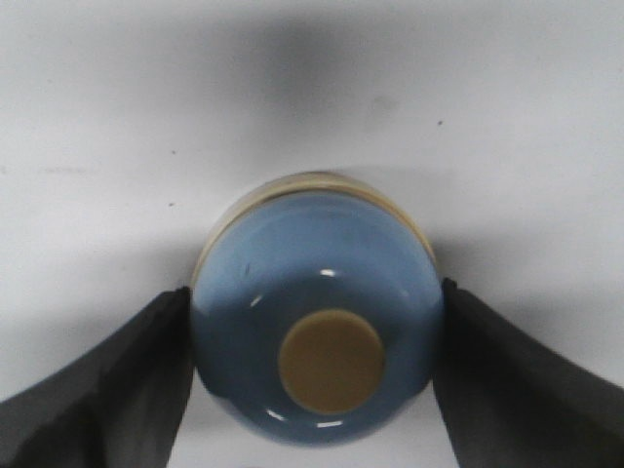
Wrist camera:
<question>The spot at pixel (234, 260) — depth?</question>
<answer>Roughly 9.6 centimeters.</answer>
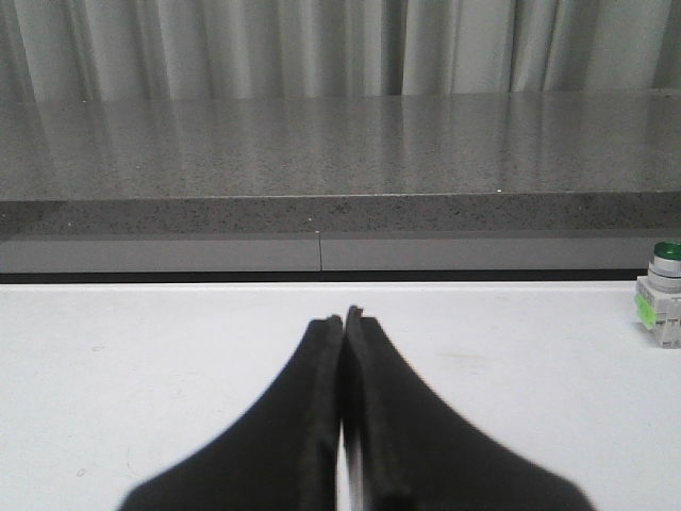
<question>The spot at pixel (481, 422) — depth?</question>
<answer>Roughly 35.7 centimeters.</answer>
